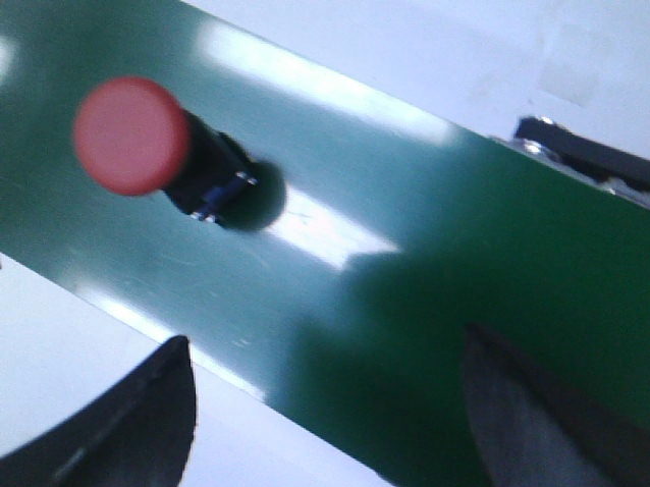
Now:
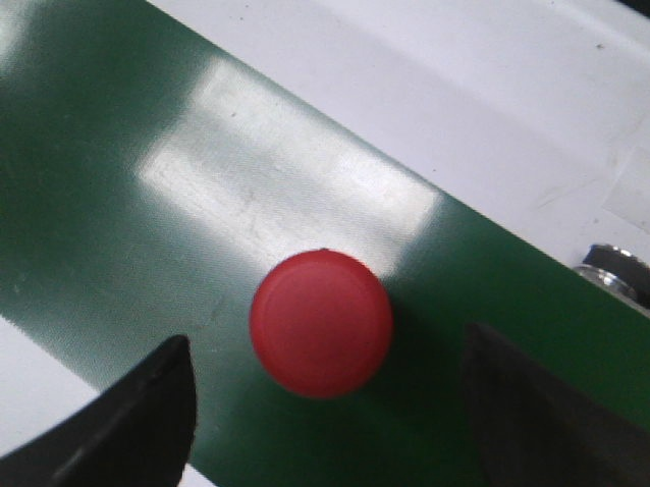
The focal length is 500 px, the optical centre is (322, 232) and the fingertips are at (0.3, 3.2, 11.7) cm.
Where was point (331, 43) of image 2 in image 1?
out of view
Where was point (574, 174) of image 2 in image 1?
[505, 59]
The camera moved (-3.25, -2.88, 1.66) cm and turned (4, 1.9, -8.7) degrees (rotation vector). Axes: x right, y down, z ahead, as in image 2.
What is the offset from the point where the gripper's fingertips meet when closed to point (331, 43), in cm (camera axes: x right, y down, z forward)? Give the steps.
Same point in image 1: out of view, so can't triangulate
Depth by eye ≈ 29.8 cm
Right of the camera = (x − centre x) × depth / focal length = (331 − 322) × 29.8 / 500 = 0.5 cm
Down from the camera = (y − centre y) × depth / focal length = (43 − 232) × 29.8 / 500 = -11.3 cm
From the fingertips = (right, down, depth) − fingertips = (0.5, -11.3, 29.8) − (0.3, 3.2, 11.7) = (0.2, -14.5, 18.1) cm
Between the fingers? no
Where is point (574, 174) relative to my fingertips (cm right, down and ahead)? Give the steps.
Same point in image 1: (505, 59)
Lens distortion: small
Without the rotation = (505, 59) rotated by (-4, -1.9, 8.7) degrees = (504, 126)
Parallax in x = 504 − 574 = -70 px
Pixels from centre = 504 − 322 = 182 px
Depth = (focal length × move right − pixels from centre × move ahead) / parallax = (500 × (-3.25) − 182 × 1.66) / (-70) = (-1625 − 302.12) / (-70) = -1927.12 / (-70) = 27.5 cm
Right of the camera ≈ 13.6 cm
Down from the camera ≈ -3.1 cm
From the fingertips = (right, down, depth) − fingertips = (13.6, -3.1, 27.5) − (0.3, 3.2, 11.7) = (13.3, -6.3, 15.8) cm
Between the fingers? no
